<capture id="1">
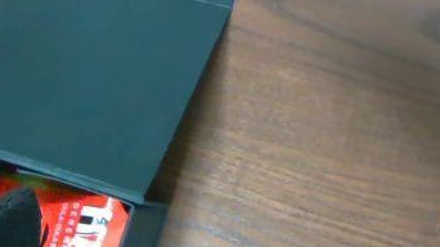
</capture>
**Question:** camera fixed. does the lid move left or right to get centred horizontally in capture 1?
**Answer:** Right.

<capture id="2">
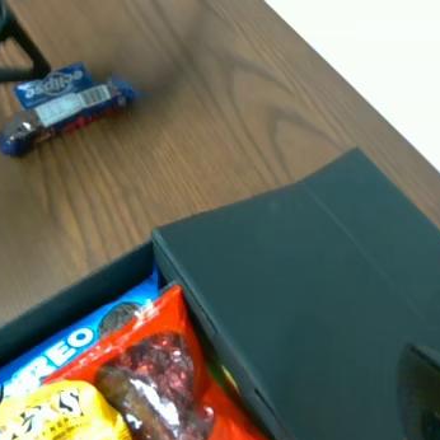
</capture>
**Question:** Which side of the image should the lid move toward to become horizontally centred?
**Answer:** Left.

